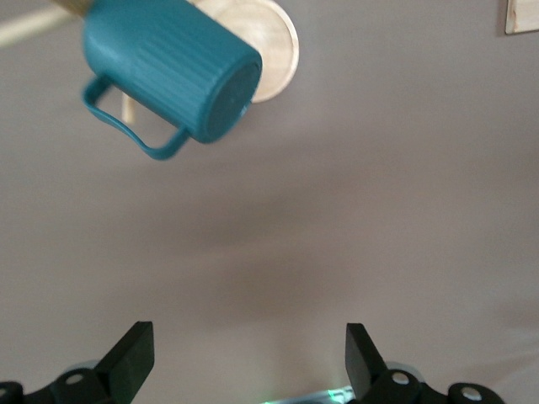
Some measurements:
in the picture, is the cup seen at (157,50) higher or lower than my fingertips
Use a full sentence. The cup seen at (157,50) is higher in the picture.
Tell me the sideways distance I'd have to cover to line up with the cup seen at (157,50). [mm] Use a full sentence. Centering the tool tip on the cup seen at (157,50) calls for a sideways translation of 60 mm left.
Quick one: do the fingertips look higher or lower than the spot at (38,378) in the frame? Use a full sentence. The fingertips are higher in the frame.
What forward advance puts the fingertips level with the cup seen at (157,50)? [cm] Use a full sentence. Looking down the gripper's axis, the fingertips are behind the cup seen at (157,50) by 5.0 cm.
